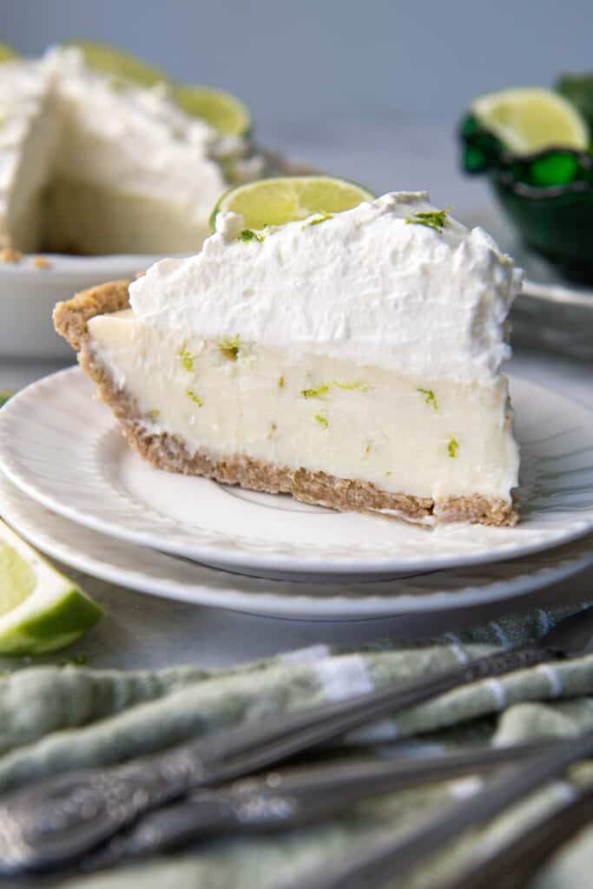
**Which thing is bigger actually, the lime wedge located at (290, 199) or the pie filling located at (312, 410)?**
the pie filling

**What is the maximum extent of the key lime pie located at (318, 355)?**
10.9 centimetres

**Next: overall length of the graham cracker crust located at (246, 466).**
12.4 centimetres

